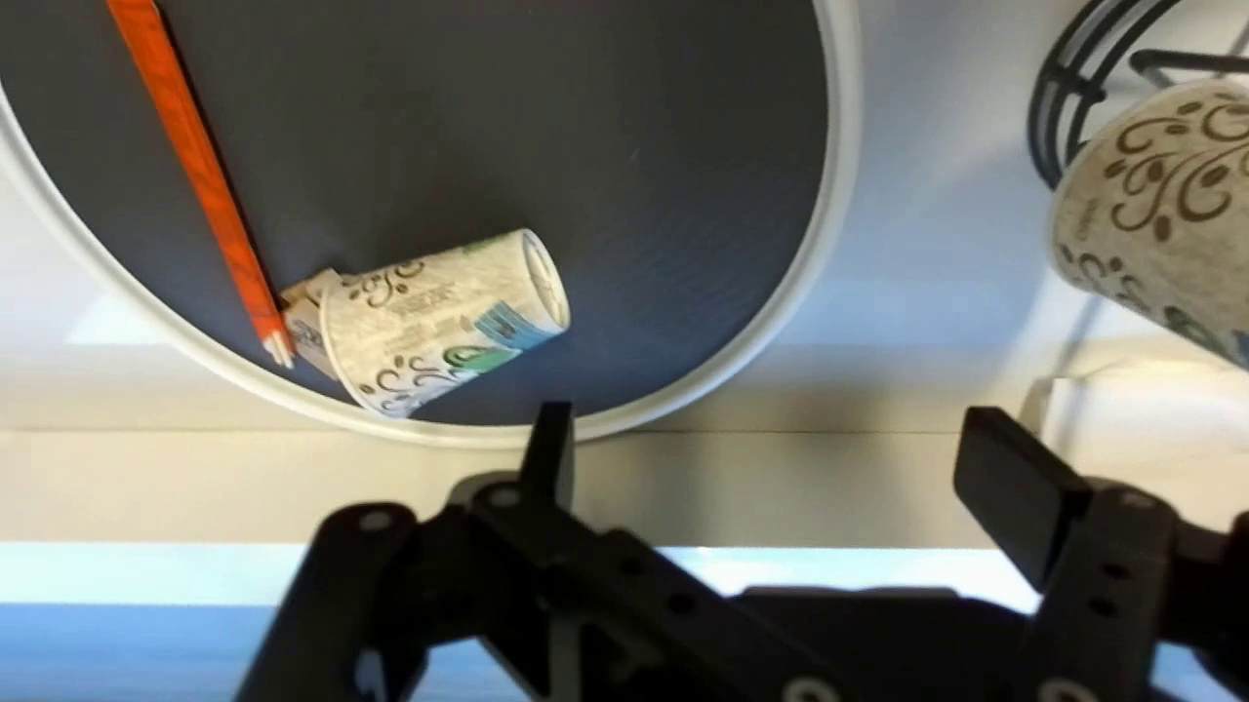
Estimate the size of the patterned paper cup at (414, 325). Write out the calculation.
Actual size ~ 13.2 cm
Edge pixels: (334, 369), (547, 254)
Apparent size = sqrt((547 - 334)**2 + (369 - 254)**2) = 242 px
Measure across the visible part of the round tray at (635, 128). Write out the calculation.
Actual size ~ 44.1 cm
Edge pixels: (47, 224), (840, 224)
Apparent size = 840 - 47 = 793 px
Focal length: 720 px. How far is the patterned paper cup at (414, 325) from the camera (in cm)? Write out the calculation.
Depth = focal length * actual size / apparent size = 720 * 13.2 / 242 = 39.3 cm
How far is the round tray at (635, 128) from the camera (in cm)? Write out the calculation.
Depth = focal length * actual size / apparent size = 720 * 44.1 / 793 = 40.0 cm
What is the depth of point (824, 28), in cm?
32.4
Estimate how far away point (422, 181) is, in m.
0.39
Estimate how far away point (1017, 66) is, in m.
0.35
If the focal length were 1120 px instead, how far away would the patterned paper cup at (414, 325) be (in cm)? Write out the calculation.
Depth = focal length * actual size / apparent size = 1120 * 13.2 / 242 = 61.1 cm
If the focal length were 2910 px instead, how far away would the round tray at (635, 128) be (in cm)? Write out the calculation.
Depth = focal length * actual size / apparent size = 2910 * 44.1 / 793 = 161.8 cm
